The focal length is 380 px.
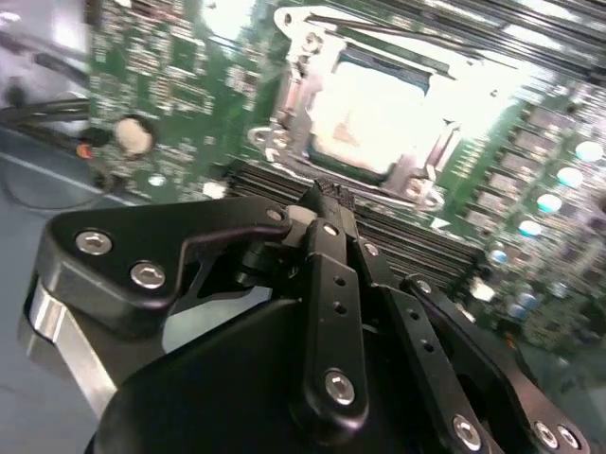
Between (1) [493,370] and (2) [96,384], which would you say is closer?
(2) [96,384]

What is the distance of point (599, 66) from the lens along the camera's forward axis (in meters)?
0.143

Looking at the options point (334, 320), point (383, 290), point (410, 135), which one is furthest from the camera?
point (410, 135)

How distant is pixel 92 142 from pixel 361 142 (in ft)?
0.468

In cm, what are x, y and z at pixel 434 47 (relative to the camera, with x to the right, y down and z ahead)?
(5.5, -7.4, 15.4)

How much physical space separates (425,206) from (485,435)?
135 millimetres

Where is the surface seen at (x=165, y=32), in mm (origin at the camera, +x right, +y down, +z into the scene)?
(-64, -91, 176)

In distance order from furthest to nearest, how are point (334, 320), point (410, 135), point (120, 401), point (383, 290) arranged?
point (410, 135) > point (383, 290) > point (334, 320) > point (120, 401)

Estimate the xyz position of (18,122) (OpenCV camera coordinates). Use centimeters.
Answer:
(-17.4, -6.3, 22.8)

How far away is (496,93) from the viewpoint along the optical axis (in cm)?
15.8

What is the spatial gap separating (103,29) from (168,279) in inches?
6.64

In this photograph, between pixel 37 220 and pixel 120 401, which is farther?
pixel 37 220

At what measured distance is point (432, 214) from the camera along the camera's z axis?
192mm

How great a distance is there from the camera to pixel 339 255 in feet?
0.356

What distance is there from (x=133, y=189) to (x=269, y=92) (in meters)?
0.107

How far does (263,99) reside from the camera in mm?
182

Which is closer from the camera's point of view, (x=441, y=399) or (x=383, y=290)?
(x=441, y=399)

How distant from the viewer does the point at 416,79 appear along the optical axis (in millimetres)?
158

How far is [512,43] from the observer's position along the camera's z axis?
0.148m

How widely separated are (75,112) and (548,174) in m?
0.254

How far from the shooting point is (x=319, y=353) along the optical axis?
6.7cm

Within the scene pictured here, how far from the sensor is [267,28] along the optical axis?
6.52 inches

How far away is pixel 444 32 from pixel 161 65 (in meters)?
0.131
